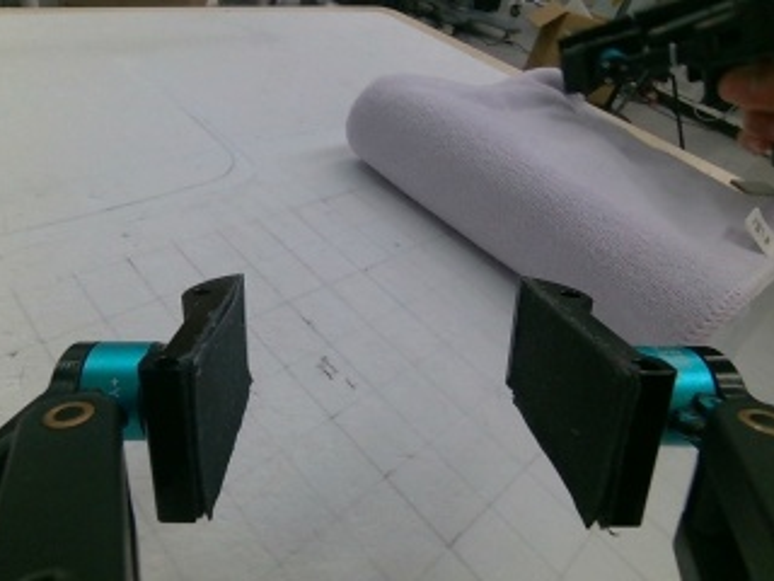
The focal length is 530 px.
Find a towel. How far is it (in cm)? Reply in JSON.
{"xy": [591, 211], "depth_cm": 20.6}
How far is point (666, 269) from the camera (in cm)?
19.0
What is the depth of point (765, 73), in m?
0.259
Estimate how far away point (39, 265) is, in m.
0.184
